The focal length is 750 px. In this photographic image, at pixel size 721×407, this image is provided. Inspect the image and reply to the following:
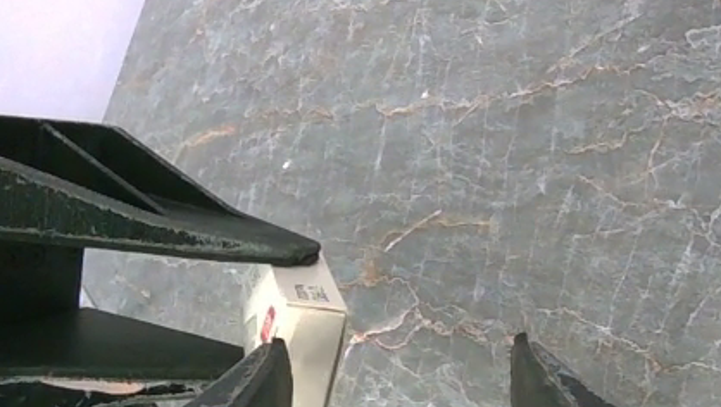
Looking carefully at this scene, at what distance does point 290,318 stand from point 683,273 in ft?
0.35

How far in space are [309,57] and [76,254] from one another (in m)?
0.21

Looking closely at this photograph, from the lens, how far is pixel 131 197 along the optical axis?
192mm

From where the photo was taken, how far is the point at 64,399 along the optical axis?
179 millimetres

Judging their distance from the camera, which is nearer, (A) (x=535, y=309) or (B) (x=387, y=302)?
(A) (x=535, y=309)

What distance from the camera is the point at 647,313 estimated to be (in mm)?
198

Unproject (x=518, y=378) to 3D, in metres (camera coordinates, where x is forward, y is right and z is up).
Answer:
(0.132, 0.029, -0.032)

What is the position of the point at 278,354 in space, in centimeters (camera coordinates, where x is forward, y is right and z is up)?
(13.4, -1.5, -2.7)

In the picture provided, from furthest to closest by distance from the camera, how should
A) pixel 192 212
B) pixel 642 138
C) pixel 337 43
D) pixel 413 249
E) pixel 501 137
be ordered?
pixel 337 43
pixel 413 249
pixel 501 137
pixel 642 138
pixel 192 212

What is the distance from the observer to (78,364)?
182 millimetres

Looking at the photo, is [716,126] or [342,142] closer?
[716,126]

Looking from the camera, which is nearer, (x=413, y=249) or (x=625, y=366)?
(x=625, y=366)

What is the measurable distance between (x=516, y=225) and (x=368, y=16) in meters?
0.16

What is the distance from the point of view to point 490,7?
0.964ft

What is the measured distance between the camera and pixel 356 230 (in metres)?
0.32

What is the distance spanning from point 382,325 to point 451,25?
0.13 m

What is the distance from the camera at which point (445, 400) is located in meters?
0.25

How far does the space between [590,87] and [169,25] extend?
45.2 cm

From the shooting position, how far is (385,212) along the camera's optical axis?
0.31m

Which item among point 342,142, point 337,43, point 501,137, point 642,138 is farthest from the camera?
point 337,43

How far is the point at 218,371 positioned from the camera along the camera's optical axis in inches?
7.61

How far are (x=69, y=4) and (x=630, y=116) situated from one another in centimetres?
65.3

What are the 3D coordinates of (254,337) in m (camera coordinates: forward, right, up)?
(0.177, -0.025, -0.032)
